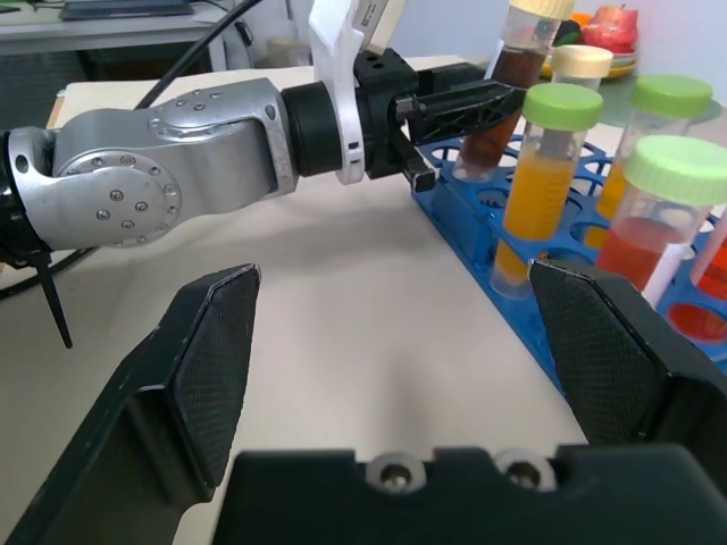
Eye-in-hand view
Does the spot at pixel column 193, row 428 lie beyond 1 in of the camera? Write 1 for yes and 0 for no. 1
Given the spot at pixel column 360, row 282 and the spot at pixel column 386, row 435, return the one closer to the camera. the spot at pixel column 386, row 435
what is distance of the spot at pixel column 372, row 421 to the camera 7.7 in
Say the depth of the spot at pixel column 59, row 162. 7.5 in
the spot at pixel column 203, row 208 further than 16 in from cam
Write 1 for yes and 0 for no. 0
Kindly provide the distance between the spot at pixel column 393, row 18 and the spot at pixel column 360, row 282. 5.6 in
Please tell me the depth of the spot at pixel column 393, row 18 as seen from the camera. 8.1 in
